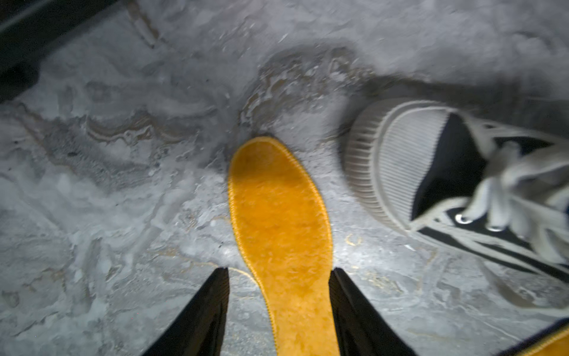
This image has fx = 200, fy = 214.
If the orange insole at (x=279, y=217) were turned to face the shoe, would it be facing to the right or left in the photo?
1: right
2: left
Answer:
1: right
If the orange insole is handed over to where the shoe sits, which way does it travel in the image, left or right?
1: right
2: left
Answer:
1: right
